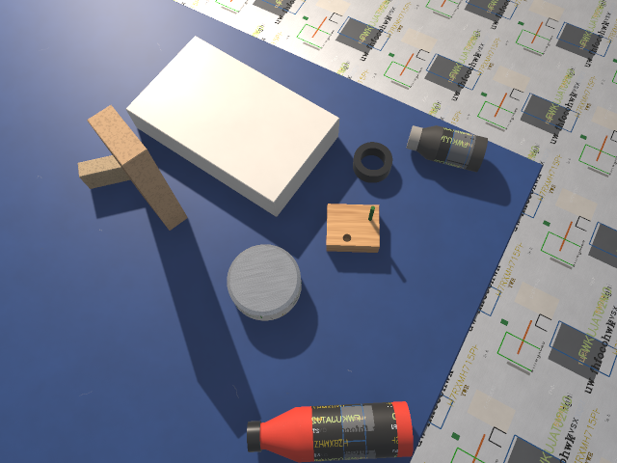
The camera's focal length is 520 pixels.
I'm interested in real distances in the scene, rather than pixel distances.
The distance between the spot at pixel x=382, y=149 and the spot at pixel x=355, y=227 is 114 millimeters.
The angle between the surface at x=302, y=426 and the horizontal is 15 degrees.
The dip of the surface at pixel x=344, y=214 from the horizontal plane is 0 degrees.
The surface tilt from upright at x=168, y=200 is 0 degrees.
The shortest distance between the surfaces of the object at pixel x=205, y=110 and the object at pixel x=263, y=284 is 48 millimeters.
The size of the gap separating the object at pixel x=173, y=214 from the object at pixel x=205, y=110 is 45 millimeters.
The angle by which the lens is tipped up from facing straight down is 21 degrees.
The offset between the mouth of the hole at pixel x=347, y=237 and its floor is 14 millimeters.
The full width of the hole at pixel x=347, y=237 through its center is 10 millimeters.
